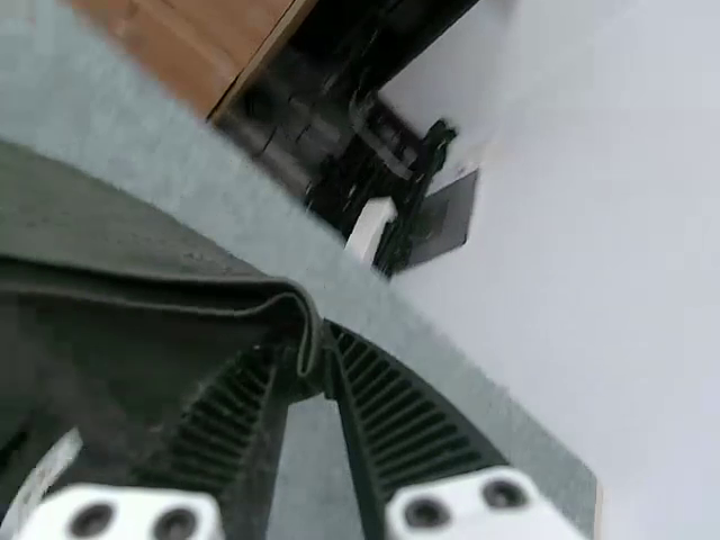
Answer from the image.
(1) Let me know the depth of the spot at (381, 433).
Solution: 0.094 metres
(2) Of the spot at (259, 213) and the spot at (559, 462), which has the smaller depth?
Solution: the spot at (259, 213)
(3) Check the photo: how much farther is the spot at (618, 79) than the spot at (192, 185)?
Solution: 0.736 metres
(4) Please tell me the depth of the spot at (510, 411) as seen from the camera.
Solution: 0.490 metres
